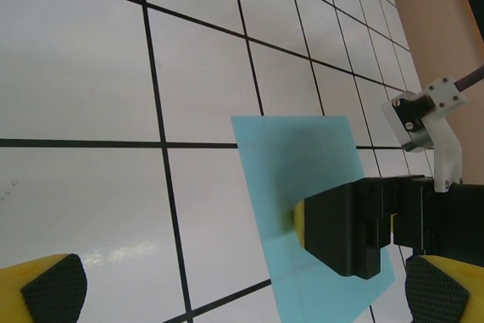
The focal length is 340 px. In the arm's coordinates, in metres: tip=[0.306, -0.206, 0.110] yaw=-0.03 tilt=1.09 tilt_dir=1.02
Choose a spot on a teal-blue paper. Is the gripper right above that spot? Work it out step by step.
Teal-blue paper: pixel (296, 158)
Going straight down, the gripper lands at: (99, 280)
Error right in the image ≈ 0.157 m
Error up in the image ≈ 0.107 m
Image right, in the arm's axes = (cos(yaw), sin(yaw)) = (cos(-0.03), sin(-0.03)) = (1.000, -0.030)
Image up, in the arm's axes = (-sin(yaw), cos(yaw)) = (0.030, 1.000)
Move = error right × image right + error up × image up = 0.157 × (1.000, -0.030) + 0.107 × (0.030, 1.000) = (0.160, 0.102) m
New position = tip + move = (0.306, -0.206) + (0.160, 0.102) = (0.466, -0.104) m
Distance to move = √(0.160² + 0.102²) = 0.190 m
Lined up (within 0.02 m)? 0.190 ≥ 0.02, so no
